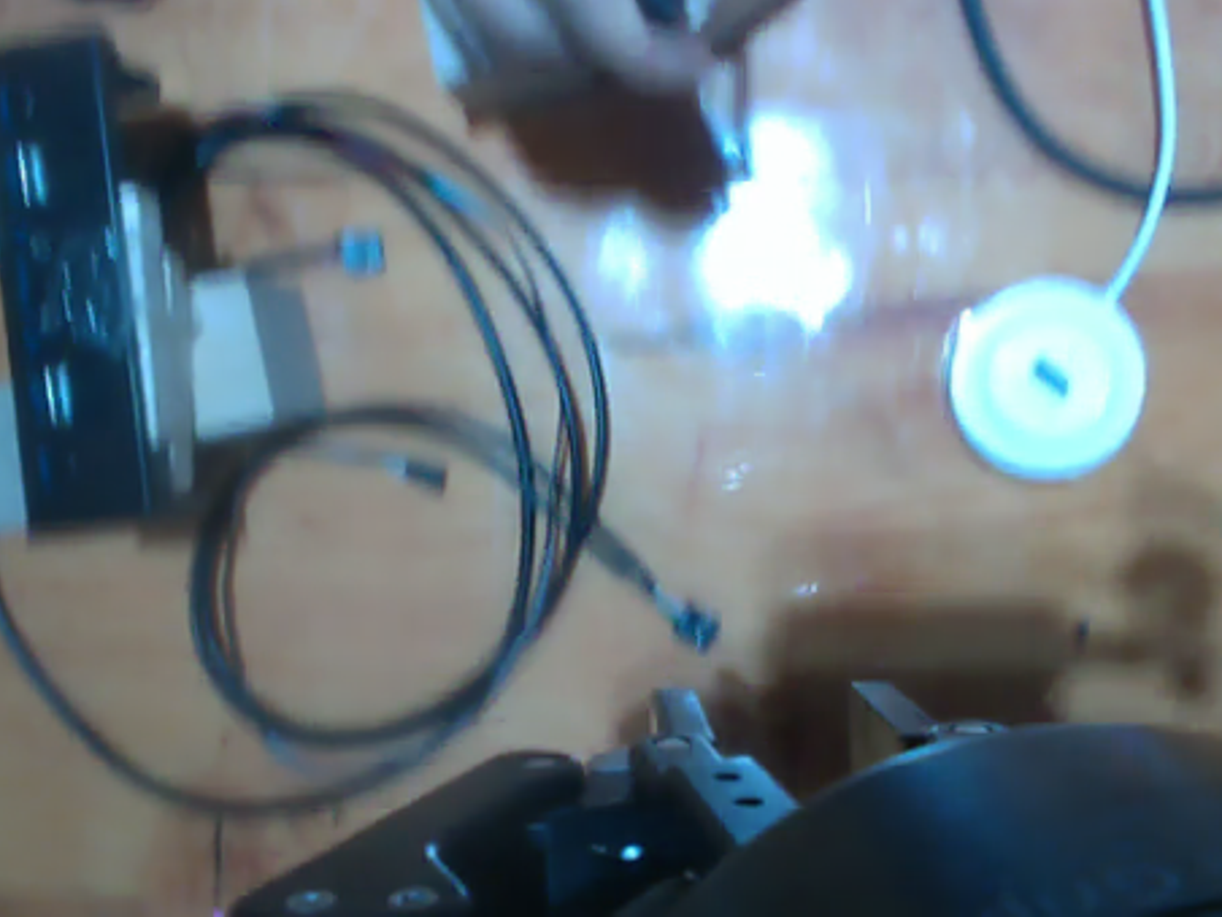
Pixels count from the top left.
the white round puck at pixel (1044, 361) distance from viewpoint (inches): 16
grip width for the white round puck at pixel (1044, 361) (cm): 6
